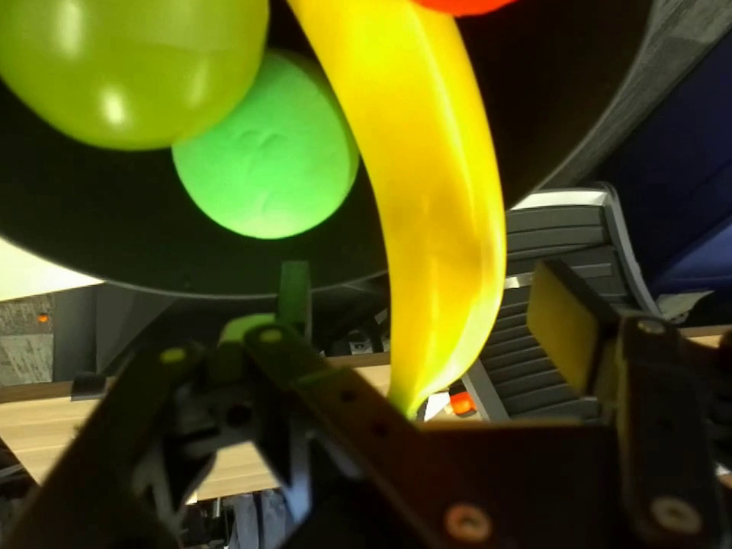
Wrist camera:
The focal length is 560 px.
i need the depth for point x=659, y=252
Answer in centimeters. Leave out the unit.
164.2
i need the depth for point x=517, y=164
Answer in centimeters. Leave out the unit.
16.6
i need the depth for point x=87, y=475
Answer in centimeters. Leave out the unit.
7.9
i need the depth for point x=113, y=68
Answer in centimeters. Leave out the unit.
11.3
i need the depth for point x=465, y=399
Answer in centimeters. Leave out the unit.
121.7
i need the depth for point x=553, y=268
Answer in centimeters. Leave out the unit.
16.2
